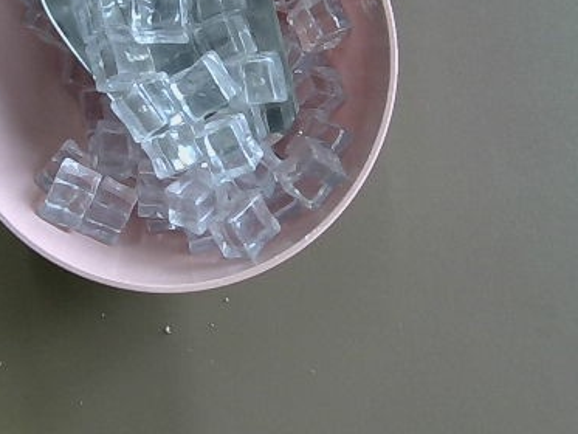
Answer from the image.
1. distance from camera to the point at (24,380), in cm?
39.9 centimeters.
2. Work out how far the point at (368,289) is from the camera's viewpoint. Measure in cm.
40.4 centimeters.
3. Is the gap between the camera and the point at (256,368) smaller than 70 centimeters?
Yes.
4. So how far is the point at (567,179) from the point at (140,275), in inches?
9.4 inches.
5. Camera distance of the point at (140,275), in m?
0.316 meters.
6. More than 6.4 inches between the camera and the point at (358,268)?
Yes.
